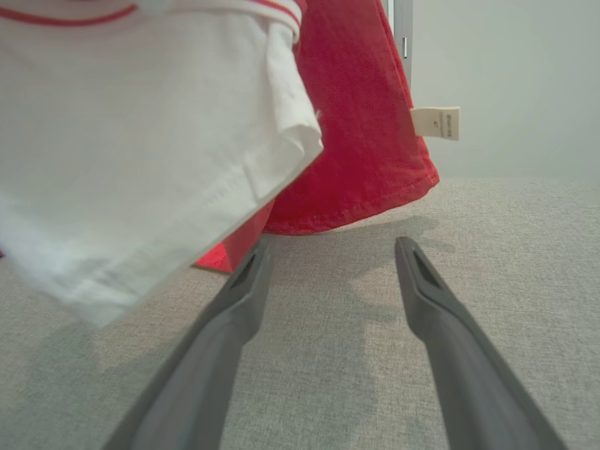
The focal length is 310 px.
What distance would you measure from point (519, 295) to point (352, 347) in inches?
4.76

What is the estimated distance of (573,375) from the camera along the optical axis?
0.15 m

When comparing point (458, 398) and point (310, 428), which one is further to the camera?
point (310, 428)

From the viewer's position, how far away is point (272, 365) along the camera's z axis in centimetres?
19.5

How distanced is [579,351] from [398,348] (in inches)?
4.05

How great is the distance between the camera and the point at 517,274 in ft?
0.71

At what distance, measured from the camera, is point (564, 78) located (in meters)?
0.50

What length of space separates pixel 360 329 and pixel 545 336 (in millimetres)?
112

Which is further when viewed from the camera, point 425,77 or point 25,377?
point 425,77

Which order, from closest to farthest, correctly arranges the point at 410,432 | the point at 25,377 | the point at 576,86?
1. the point at 410,432
2. the point at 25,377
3. the point at 576,86

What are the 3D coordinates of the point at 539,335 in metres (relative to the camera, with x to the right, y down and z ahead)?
(0.146, 0.067, 0.175)

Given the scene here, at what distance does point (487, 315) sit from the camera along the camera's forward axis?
0.632 feet

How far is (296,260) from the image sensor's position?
0.27 m

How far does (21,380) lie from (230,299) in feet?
0.81

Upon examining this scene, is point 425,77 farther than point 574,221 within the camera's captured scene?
Yes

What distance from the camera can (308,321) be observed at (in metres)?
0.22

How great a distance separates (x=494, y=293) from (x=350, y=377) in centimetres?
11.7

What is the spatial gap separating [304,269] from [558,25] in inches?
23.62

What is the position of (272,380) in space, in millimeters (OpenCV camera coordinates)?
(-16, 94, 188)

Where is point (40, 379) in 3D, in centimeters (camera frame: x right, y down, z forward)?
(-18.1, 10.9, 22.5)

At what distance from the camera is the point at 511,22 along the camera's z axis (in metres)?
0.48

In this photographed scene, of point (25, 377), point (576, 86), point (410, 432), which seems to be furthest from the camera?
point (576, 86)

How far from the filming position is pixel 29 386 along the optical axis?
222 millimetres
